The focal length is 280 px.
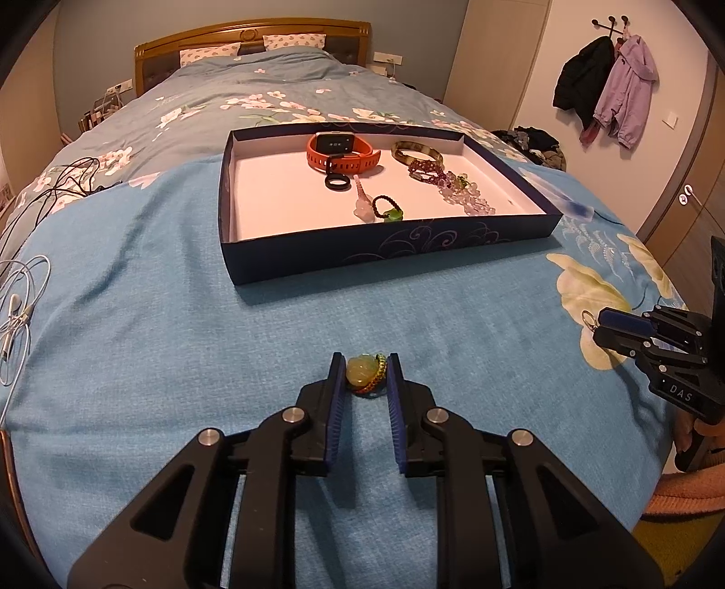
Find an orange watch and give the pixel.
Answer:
(342, 152)

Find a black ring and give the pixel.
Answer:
(338, 182)

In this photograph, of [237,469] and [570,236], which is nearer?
[237,469]

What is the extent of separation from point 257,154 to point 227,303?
18.9 centimetres

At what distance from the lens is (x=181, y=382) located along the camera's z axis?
4.23 inches

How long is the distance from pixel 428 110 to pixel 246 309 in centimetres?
108.5

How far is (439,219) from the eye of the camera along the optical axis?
168 millimetres

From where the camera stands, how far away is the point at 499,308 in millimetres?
170

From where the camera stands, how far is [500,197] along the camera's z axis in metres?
0.277

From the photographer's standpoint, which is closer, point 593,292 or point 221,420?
point 221,420

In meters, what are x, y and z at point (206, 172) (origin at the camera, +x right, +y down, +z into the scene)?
(-0.157, -0.118, 0.225)

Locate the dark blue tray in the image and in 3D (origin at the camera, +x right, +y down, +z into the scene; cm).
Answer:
(390, 247), at (1.5, -2.8, 17.4)

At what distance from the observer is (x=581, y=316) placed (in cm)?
18.0

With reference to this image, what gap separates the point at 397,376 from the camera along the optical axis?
10.3 cm

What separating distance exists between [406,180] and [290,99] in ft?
2.257

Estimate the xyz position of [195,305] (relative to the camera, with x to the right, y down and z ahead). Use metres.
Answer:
(-0.095, 0.007, 0.136)

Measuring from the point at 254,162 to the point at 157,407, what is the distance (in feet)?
0.770

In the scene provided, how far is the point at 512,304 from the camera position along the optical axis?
0.573 ft

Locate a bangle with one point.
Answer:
[417,154]

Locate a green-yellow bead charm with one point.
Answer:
(363, 373)

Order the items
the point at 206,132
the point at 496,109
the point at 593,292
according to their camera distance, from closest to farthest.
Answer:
the point at 593,292 → the point at 206,132 → the point at 496,109

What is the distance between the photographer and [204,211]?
187 millimetres
